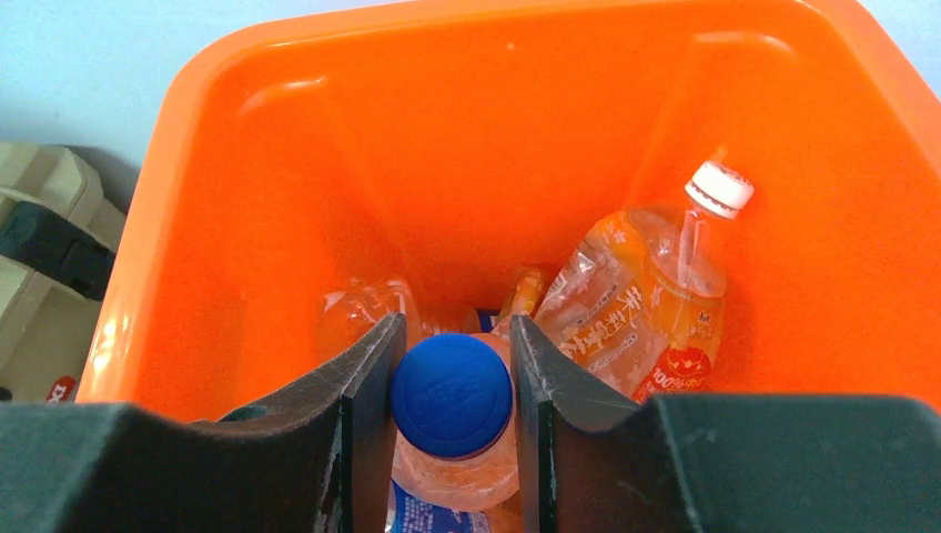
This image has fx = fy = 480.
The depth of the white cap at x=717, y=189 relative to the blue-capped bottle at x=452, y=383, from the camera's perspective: farther.
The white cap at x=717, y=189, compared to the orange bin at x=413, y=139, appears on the right side in the image.
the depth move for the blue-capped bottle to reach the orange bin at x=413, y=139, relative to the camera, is farther
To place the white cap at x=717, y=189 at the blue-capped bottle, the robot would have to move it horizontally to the left in the image.
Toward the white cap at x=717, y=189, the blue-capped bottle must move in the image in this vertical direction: up.
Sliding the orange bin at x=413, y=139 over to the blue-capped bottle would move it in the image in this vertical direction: down.
